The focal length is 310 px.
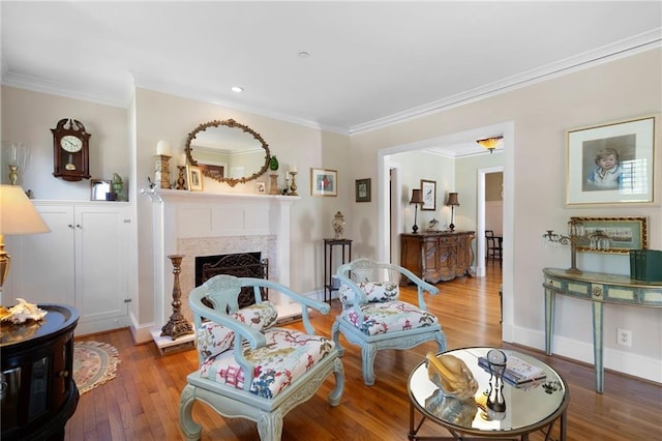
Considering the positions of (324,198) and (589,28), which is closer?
(589,28)

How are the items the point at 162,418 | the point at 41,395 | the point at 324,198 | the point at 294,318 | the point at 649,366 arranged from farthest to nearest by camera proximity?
the point at 324,198, the point at 294,318, the point at 649,366, the point at 162,418, the point at 41,395

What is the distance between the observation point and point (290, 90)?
10.8ft

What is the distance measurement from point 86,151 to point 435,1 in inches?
138

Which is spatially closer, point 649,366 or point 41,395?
point 41,395

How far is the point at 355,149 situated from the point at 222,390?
12.5 ft

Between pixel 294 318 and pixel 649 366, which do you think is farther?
pixel 294 318

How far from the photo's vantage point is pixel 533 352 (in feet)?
9.33

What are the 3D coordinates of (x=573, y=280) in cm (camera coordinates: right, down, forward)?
(183, 45, 236)

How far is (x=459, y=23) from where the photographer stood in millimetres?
2148

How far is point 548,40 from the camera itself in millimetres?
2365

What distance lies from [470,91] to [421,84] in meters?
0.56

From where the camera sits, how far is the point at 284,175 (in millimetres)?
4117

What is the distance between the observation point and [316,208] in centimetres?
444

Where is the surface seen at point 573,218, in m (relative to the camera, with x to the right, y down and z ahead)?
(2.05, -0.01, 2.64)

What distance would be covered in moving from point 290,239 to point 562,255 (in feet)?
9.47

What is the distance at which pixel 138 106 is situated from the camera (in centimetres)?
300

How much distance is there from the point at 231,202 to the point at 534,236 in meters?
3.12

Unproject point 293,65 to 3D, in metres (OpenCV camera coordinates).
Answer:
(-0.33, -1.36, 2.75)

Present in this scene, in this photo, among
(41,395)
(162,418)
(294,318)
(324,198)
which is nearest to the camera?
(41,395)

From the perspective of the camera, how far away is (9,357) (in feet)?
4.22

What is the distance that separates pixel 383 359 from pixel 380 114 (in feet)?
9.63

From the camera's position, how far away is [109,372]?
2.47m
